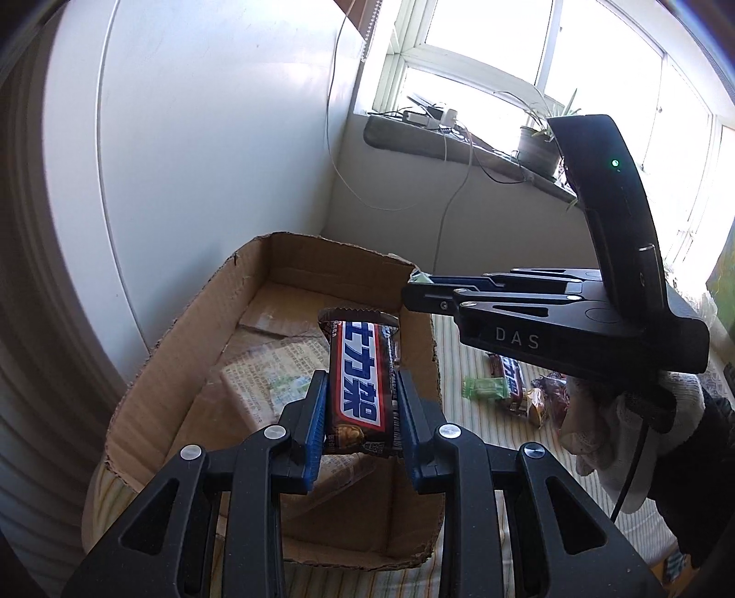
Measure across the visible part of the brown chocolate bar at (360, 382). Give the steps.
Real size: about 2.6 cm
Opposite edges: (329, 383), (395, 381)
Size in pixels = sqrt((395 - 329)^2 + (383 - 381)^2) = 66 px
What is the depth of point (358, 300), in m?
0.306
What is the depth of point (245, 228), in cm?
31.1
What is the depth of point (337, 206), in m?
0.704
